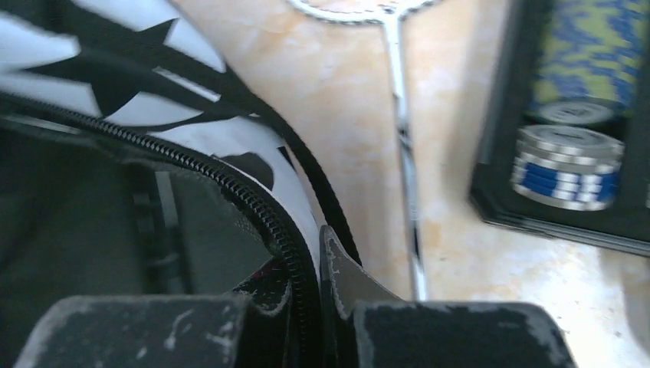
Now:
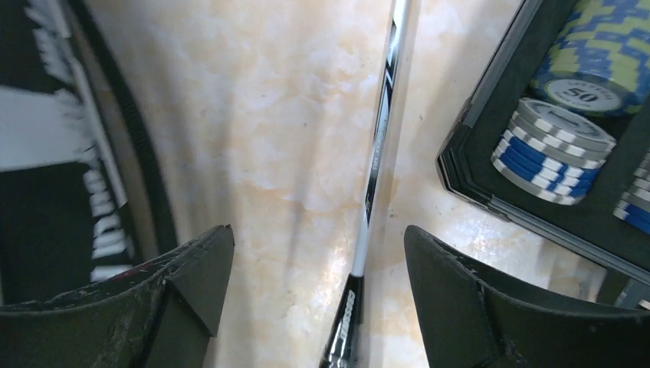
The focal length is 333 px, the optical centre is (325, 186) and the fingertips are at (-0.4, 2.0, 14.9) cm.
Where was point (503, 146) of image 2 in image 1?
[519, 172]
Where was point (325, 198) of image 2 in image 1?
[376, 257]
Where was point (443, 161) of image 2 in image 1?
[474, 198]
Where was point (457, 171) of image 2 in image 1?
[485, 204]
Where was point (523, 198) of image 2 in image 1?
[555, 213]
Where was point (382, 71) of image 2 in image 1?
[396, 137]
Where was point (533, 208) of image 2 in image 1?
[568, 220]
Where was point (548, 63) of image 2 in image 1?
[531, 95]
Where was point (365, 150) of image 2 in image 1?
[400, 205]
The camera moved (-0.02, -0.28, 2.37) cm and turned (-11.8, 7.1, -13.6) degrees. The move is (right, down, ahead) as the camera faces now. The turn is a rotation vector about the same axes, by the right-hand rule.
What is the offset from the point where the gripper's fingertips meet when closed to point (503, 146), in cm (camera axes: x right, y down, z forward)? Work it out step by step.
Same point in image 1: (519, 172)
Lens distortion: small
Corrected for the turn = (519, 172) rotated by (11.8, -7.1, 13.6) degrees = (476, 145)
Shift in x = 476 − 503 = -27 px
Pixels from centre = 476 − 325 = 151 px
Depth = (focal length × move right − pixels from centre × move ahead) ÷ shift = (333 × (-0.02) − 151 × 2.37) ÷ (-27) = (-6.66 − 357.87) ÷ (-27) = -364.53 ÷ (-27) = 13.5 cm
Right of the camera = (x − centre x) × depth ÷ focal length = (503 − 325) × 13.5 ÷ 333 = 7.2 cm
Down from the camera = (y − centre y) × depth ÷ focal length = (146 − 186) × 13.5 ÷ 333 = -1.6 cm
From the fingertips = (right, down, depth) − fingertips = (7.2, -1.6, 13.5) − (-0.4, 2.0, 14.9) = (7.6, -3.6, -1.4) cm
Between the fingers? no
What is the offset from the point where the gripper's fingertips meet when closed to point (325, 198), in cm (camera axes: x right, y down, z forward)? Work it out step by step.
Same point in image 1: (376, 257)
Lens distortion: small
Corrected for the turn = (376, 257) rotated by (11.8, -7.1, 13.6) degrees = (324, 192)
Shift in y = 192 − 198 = -6 px, too small to triangulate
Depth by eye ≈ 21.0 cm
Right of the camera = (x − centre x) × depth ÷ focal length = (325 − 325) × 21.0 ÷ 333 = 0.0 cm
Down from the camera = (y − centre y) × depth ÷ focal length = (198 − 186) × 21.0 ÷ 333 = 0.8 cm
From the fingertips = (right, down, depth) − fingertips = (0.0, 0.8, 21.0) − (-0.4, 2.0, 14.9) = (0.4, -1.2, 6.1) cm
Between the fingers? no
